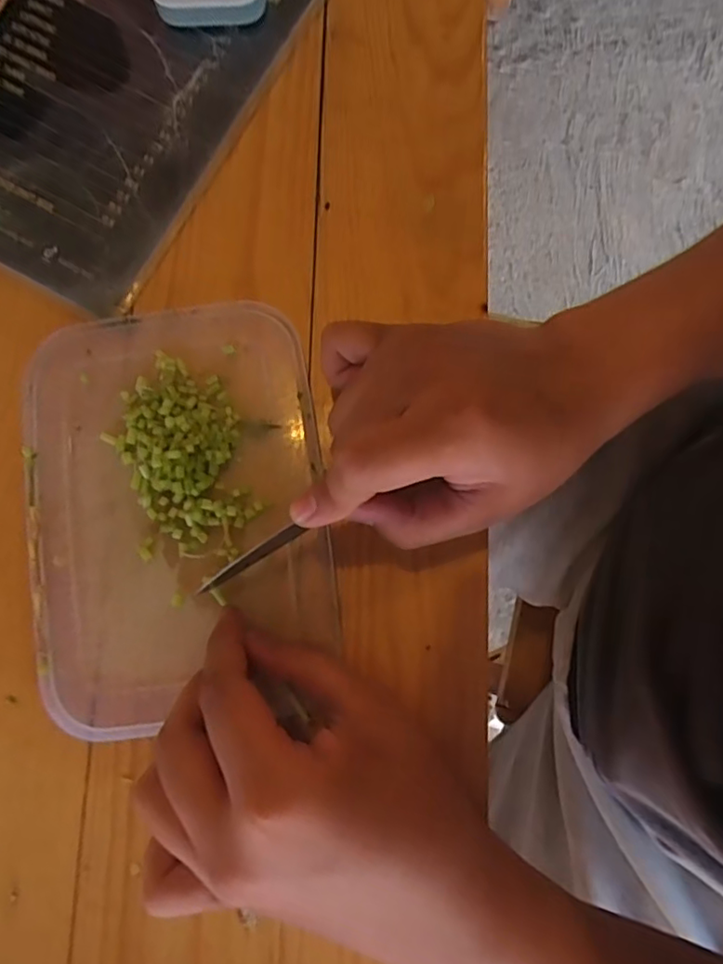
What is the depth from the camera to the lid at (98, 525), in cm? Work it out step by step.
Edge pixels: (153, 314), (153, 736)
True size across the view ≈ 19.6 cm
Size in the image = 736 - 314 = 422 px
Focal length ≈ 590 px
Distance = focal length · true size / size in the image = 590 · 19.6 / 422 = 27.4 cm
